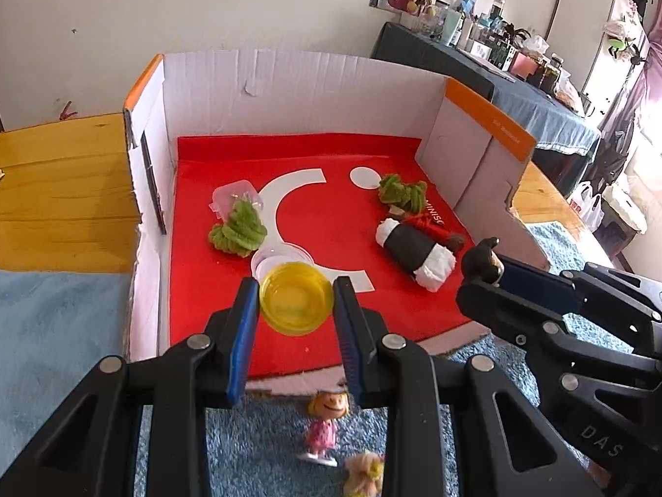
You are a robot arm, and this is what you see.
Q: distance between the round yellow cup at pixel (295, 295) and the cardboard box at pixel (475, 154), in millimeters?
~230 millimeters
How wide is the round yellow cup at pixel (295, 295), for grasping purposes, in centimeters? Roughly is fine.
Probably around 3 centimeters.
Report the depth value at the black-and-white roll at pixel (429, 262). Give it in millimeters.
Depth: 195 millimeters.
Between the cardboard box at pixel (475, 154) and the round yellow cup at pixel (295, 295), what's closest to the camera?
The closer one is the round yellow cup.
